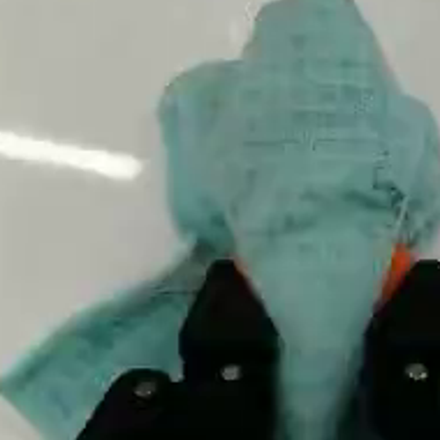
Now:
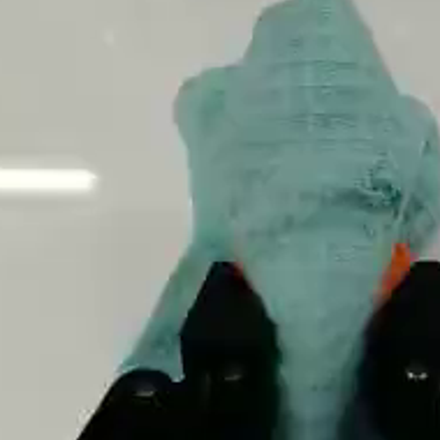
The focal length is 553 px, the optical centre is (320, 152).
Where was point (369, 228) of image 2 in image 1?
moved
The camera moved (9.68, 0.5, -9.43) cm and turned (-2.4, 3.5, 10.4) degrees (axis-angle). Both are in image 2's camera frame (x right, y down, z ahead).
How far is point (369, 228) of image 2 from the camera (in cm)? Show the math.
In image 1: it moved, so can't triangulate
Depth by eye ~ 13.9 cm
